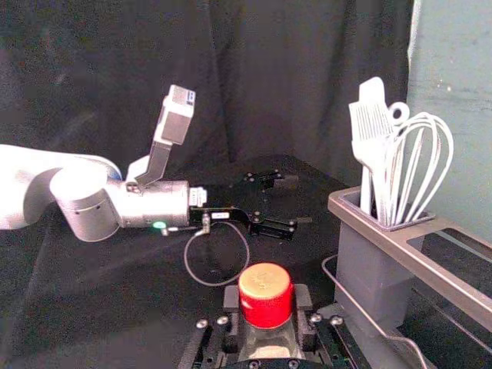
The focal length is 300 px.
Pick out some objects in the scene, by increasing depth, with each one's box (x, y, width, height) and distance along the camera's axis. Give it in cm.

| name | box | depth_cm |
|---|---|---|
| gray utensil holder rack | [328, 187, 164, 148] | 24.4 |
| white spatula | [359, 77, 26, 137] | 26.3 |

